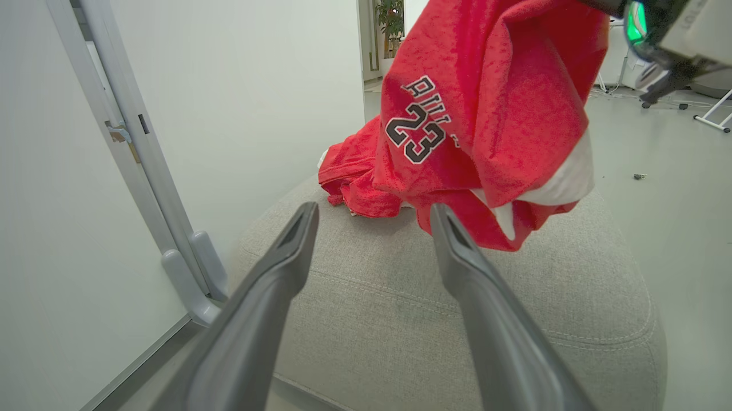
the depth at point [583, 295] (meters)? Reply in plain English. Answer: Point [583, 295] sits about 0.262m away.
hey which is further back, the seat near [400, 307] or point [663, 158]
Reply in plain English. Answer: Point [663, 158], I'd say.
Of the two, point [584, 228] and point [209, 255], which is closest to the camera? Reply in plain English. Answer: Point [584, 228].
